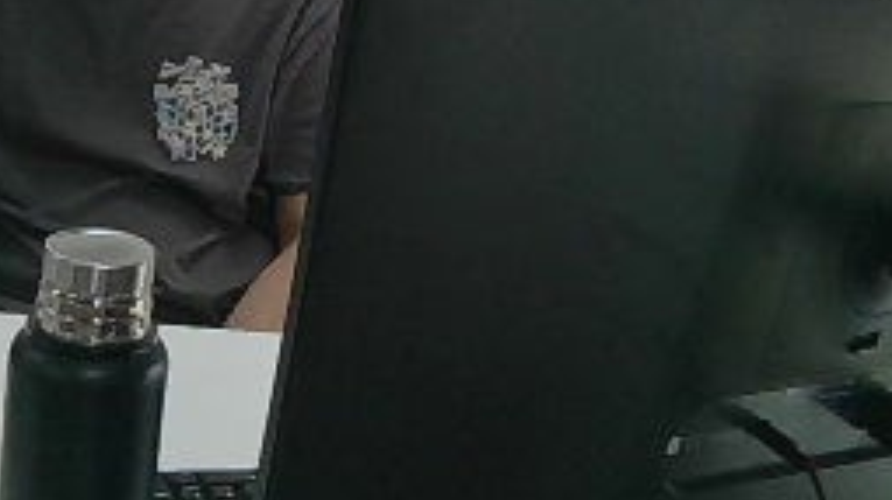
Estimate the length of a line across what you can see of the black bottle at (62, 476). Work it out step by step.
True size: about 6.4 cm
Edges: (2, 471), (148, 485)
Apparent size = sqrt((148 - 2)^2 + (485 - 471)^2) = 147 px
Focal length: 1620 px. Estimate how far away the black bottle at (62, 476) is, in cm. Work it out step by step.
Depth = focal length * true size / apparent size = 1620 * 6.4 / 147 = 70.5 cm
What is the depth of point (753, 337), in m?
0.64
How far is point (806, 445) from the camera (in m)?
0.69
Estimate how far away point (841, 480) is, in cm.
71.0
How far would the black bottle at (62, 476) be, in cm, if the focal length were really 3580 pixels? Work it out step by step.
Depth = focal length * true size / apparent size = 3580 * 6.4 / 147 = 155.9 cm
